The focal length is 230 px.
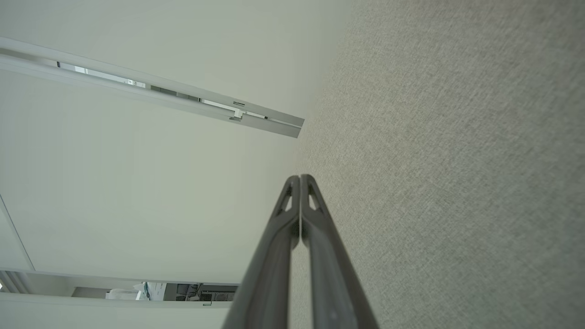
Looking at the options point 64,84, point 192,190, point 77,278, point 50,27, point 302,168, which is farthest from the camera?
point 77,278

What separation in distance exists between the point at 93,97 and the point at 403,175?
0.853 m

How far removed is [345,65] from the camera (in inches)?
13.17

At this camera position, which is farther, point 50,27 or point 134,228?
point 134,228

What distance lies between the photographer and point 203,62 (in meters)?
0.643

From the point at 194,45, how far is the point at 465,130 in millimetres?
677

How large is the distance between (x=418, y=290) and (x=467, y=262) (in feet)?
0.134

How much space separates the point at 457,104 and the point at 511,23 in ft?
0.177

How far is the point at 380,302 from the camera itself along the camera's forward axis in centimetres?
17.8

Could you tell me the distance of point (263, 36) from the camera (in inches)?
24.50

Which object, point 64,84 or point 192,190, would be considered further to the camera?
point 192,190

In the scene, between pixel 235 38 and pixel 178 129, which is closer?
pixel 235 38

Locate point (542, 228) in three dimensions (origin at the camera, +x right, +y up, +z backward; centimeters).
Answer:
(12.0, -3.1, -10.1)

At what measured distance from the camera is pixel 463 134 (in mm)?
144

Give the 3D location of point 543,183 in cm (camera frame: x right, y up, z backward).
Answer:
(12.3, -1.0, -10.3)

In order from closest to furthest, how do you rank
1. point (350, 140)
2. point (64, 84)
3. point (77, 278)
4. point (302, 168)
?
point (350, 140), point (302, 168), point (64, 84), point (77, 278)

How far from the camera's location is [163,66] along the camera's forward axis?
63.4 cm

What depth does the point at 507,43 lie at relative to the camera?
0.129m

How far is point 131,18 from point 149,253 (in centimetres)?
96.1

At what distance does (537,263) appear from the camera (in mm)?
100

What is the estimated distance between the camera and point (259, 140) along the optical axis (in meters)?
0.795

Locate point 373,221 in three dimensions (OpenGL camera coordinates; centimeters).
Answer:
(7.4, -5.3, -20.3)

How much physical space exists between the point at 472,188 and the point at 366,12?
0.295m
